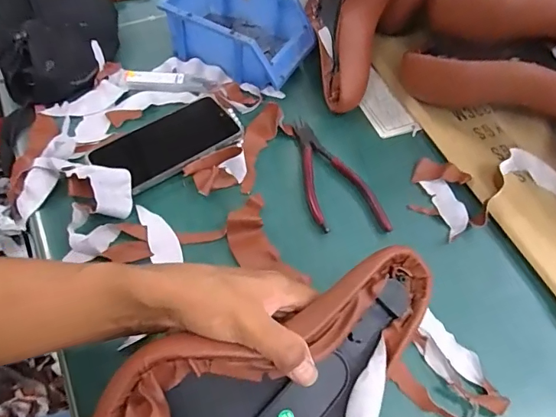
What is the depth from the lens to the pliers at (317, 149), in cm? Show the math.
Edge pixels: (291, 124), (390, 232)
Actual size across the line of sight ~ 16.0 cm
Size in the image = sqrt((390 - 291)**2 + (232 - 124)**2) = 147 px
Focal length ~ 450 px
Distance from the camera = focal length * actual size / size in the image = 450 * 16.0 / 147 = 49.0 cm
